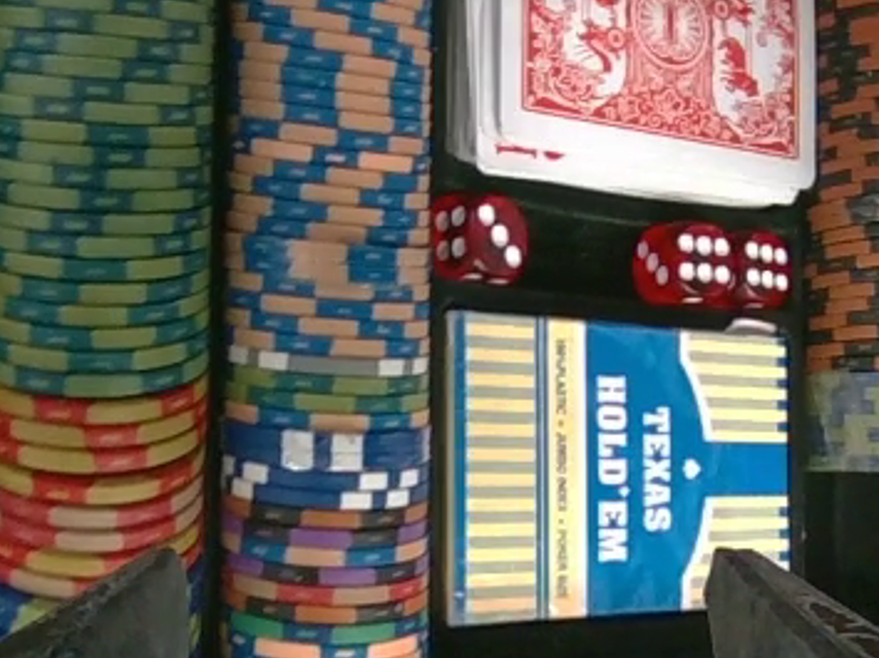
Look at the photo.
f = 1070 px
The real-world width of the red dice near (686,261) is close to 0.9 inches.
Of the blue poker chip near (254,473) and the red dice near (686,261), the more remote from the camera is the red dice.
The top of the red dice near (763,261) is 1.0 inches above the work surface.
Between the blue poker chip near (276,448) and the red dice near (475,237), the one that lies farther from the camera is the red dice.
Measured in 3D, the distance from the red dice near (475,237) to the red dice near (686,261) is 2.2 inches.
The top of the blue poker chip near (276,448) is 1.8 inches above the work surface.
